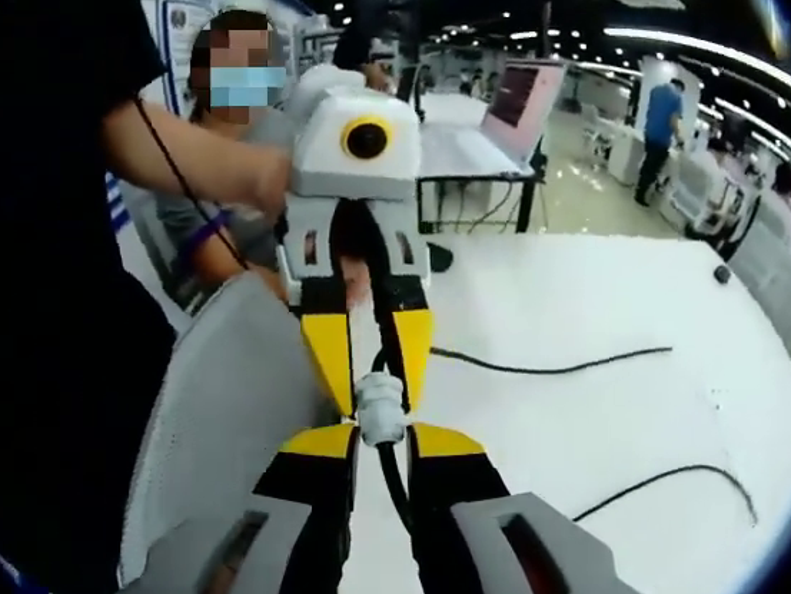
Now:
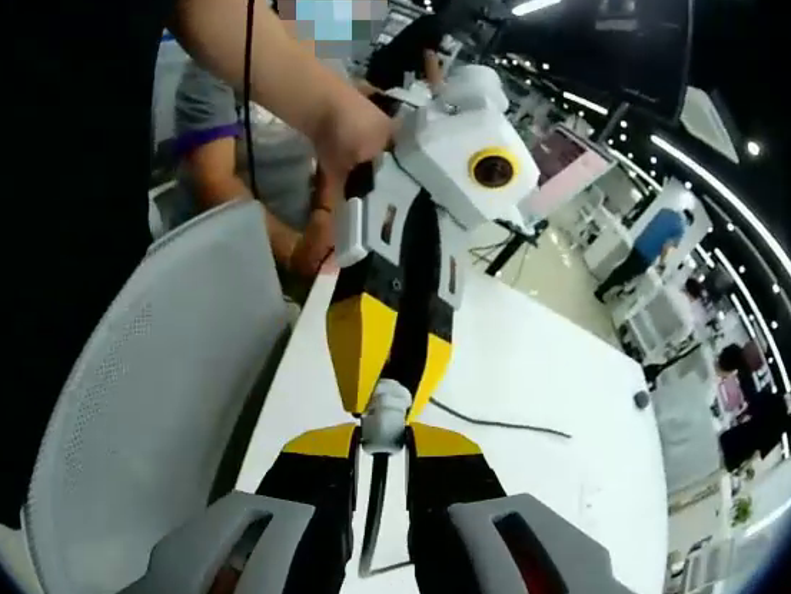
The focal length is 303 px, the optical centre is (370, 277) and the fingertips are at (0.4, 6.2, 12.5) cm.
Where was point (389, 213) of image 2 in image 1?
[310, 240]
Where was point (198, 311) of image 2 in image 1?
[238, 383]
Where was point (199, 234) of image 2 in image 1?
[211, 319]
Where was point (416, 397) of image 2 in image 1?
[407, 379]
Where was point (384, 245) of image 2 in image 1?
[312, 267]
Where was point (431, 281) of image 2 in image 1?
[383, 264]
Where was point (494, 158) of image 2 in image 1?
[356, 131]
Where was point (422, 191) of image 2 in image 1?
[339, 199]
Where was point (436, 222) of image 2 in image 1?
[370, 213]
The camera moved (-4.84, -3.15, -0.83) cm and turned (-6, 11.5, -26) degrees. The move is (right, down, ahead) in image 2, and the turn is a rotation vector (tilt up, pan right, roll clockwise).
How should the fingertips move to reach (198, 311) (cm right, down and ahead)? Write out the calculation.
Match in image 1: (238, 383)
Lens distortion: large, but it mostly cancels out here
Corrected for the turn = (238, 383) rotated by (6, -11.5, 26) degrees = (132, 271)
Shift in x = 132 − 198 = -66 px
Pixels from centre = 132 − 370 = -238 px
Depth = (focal length × move right − pixels from centre × move ahead) ÷ shift = (303 × (-4.84) − (-238) × (-0.83)) ÷ (-66) = (-1466.52 − 197.54) ÷ (-66) = -1664.06 ÷ (-66) = 25.2 cm
Right of the camera ≈ -16.3 cm
Down from the camera ≈ 3.2 cm
From the fingertips = (right, down, depth) − fingertips = (-16.3, 3.2, 25.2) − (0.4, 6.2, 12.5) = (-16.7, -3.0, 12.7) cm
Would closing now pinch that exact spot? no
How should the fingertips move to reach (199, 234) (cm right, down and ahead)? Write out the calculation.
Match in image 1: (211, 319)
Lens distortion: large, but it mostly cancels out here
Corrected for the turn = (211, 319) rotated by (6, -11.5, 26) degrees = (129, 192)
Shift in x = 129 − 199 = -70 px
Pixels from centre = 129 − 370 = -241 px
Depth = (focal length × move right − pixels from centre × move ahead) ÷ shift = (303 × (-4.84) − (-241) × (-0.83)) ÷ (-70) = (-1466.52 − 200.03) ÷ (-70) = -1666.55 ÷ (-70) = 23.8 cm
Right of the camera ≈ -15.3 cm
Down from the camera ≈ -3.9 cm
From the fingertips = (right, down, depth) − fingertips = (-15.3, -3.9, 23.8) − (0.4, 6.2, 12.5) = (-15.7, -10.1, 11.3) cm
Would closing now pinch that exact spot? no
